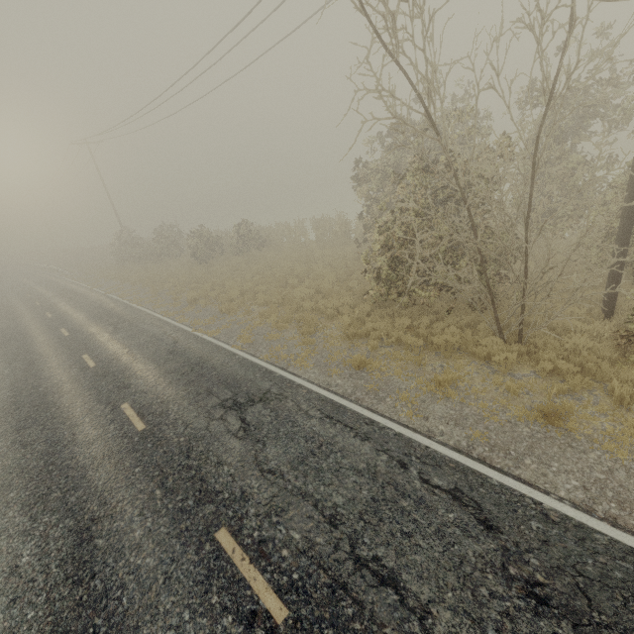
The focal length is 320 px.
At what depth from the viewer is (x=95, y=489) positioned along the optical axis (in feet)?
22.0

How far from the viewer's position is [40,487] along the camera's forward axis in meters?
7.14

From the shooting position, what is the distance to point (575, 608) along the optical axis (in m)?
3.68

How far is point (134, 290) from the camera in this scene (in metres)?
23.1

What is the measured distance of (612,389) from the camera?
648cm

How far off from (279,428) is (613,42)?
9509 mm

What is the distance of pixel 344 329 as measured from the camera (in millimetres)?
10656

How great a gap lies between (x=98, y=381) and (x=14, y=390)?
12.8 feet

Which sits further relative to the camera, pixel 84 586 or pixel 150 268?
pixel 150 268

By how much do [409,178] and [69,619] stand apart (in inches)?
445

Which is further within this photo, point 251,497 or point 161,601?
point 251,497

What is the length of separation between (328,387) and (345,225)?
1600cm

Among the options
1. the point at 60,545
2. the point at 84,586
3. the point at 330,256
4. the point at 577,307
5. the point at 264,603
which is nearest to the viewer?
the point at 264,603

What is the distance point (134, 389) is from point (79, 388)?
2466 mm

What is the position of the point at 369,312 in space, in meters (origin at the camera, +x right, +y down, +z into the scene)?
(2.03, -0.17, 12.12)

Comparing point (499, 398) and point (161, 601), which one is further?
point (499, 398)

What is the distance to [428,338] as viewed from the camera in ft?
30.3

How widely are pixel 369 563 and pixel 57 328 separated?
2026 cm

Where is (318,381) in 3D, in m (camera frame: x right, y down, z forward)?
(0.04, 1.81, 8.84)

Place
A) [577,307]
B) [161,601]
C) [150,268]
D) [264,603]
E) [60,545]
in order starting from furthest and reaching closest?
[150,268], [577,307], [60,545], [161,601], [264,603]

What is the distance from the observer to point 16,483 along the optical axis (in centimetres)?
744
